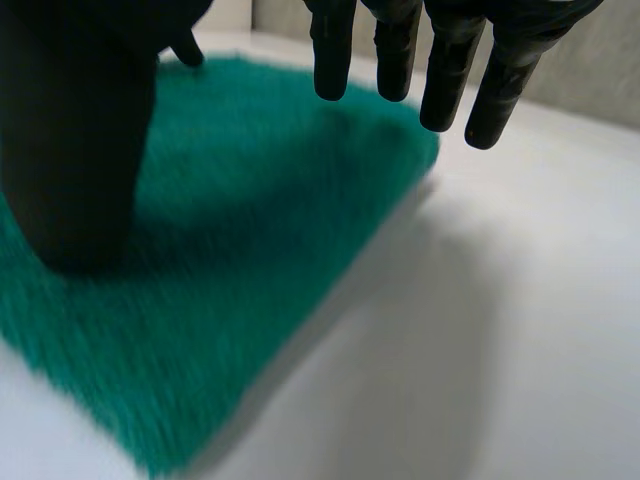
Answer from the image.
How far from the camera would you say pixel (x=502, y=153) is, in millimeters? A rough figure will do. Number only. 395
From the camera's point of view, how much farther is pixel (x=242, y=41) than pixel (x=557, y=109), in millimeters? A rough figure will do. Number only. 197
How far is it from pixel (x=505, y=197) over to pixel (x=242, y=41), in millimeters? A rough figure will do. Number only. 594
